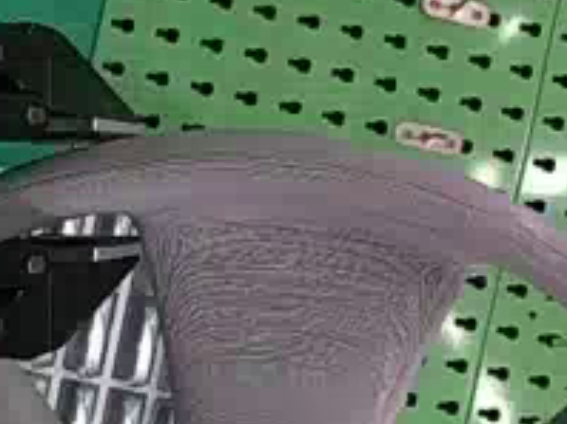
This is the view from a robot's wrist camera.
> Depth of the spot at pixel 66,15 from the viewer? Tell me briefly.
About 0.578 m from the camera.
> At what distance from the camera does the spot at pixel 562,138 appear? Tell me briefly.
Estimated at 0.579 m.
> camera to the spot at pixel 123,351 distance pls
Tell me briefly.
That's 0.548 m.
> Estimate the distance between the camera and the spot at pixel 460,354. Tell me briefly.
0.603 m from the camera.
